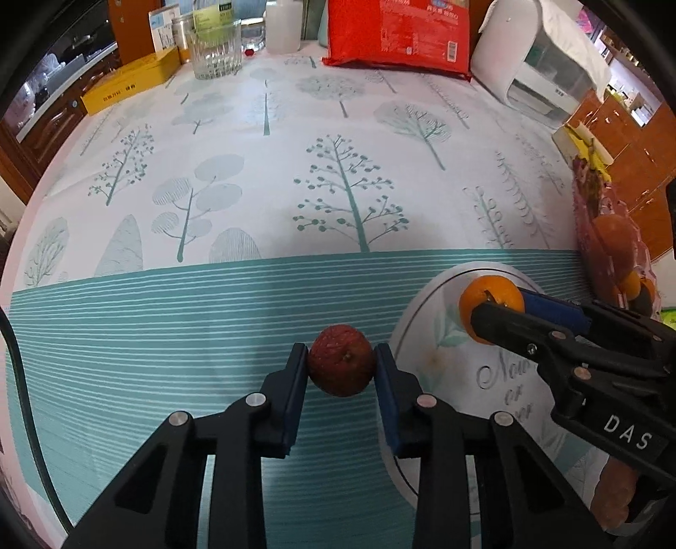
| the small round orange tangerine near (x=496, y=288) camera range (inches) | 5 |
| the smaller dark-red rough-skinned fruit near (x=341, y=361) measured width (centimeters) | 3 |
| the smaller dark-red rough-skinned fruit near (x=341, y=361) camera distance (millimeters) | 104 |
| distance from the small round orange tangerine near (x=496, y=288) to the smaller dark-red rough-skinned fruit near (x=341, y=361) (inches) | 3 |
